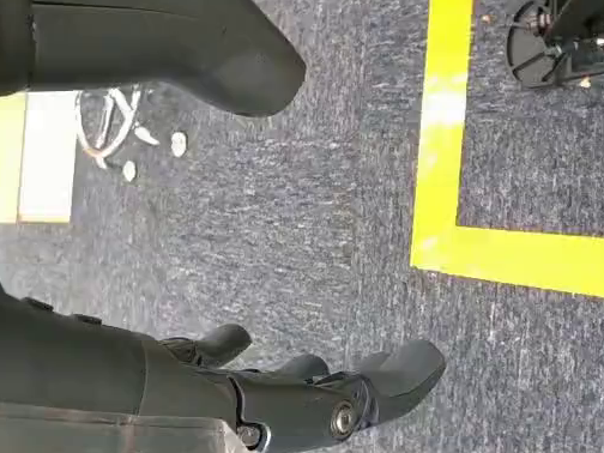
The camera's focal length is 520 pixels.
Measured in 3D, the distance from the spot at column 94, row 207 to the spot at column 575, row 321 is one hundred sixteen centimetres.
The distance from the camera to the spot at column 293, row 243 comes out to eighty-four centimetres.
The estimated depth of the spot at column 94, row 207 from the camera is one hundred thirty-four centimetres.
